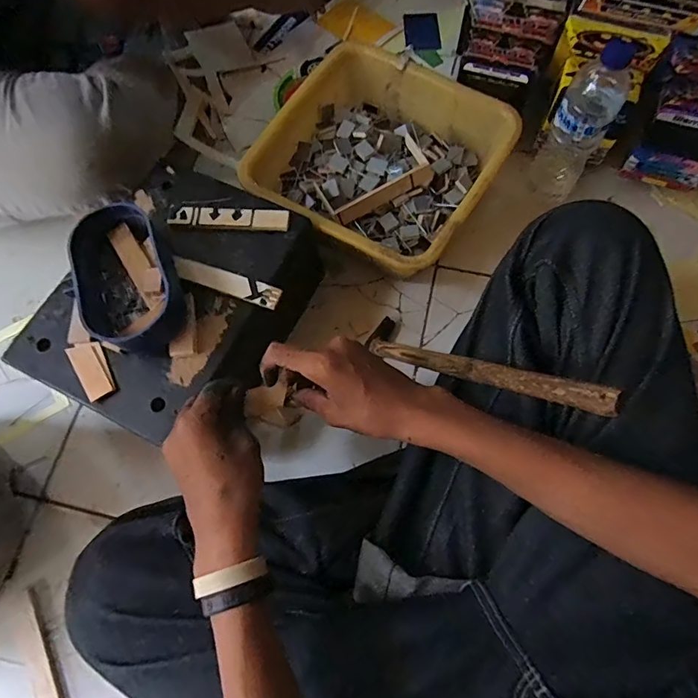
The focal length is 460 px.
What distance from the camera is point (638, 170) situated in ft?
2.00

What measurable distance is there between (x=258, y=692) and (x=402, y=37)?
2.865 feet

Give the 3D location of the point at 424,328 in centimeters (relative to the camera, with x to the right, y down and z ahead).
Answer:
(10.0, -2.8, 59.7)

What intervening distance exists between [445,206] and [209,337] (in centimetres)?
33.5

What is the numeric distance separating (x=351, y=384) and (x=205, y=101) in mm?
560

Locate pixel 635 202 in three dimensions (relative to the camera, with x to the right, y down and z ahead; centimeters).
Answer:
(41.7, -21.4, 63.0)

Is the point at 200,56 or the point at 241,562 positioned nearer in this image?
the point at 241,562

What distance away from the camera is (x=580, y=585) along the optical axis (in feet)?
1.22

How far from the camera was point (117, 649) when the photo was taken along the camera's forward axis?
39.9 centimetres

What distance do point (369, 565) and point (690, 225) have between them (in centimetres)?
63.4

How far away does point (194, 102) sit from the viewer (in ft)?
2.22

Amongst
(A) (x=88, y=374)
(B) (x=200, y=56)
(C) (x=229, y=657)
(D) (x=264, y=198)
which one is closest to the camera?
(C) (x=229, y=657)

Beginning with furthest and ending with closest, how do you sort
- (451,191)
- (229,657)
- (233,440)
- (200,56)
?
(200,56)
(451,191)
(233,440)
(229,657)

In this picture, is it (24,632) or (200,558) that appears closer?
(200,558)

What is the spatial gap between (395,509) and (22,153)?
0.54m

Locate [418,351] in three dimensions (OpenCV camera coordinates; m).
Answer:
(0.076, 0.002, 0.492)

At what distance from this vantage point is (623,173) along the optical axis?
621mm

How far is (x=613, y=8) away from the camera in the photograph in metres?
0.50

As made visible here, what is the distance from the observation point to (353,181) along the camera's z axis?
58.4 centimetres

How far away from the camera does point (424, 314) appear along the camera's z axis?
1.985ft

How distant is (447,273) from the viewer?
2.033 ft

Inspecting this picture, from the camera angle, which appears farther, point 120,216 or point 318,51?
point 318,51

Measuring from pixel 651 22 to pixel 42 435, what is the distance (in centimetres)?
89.0
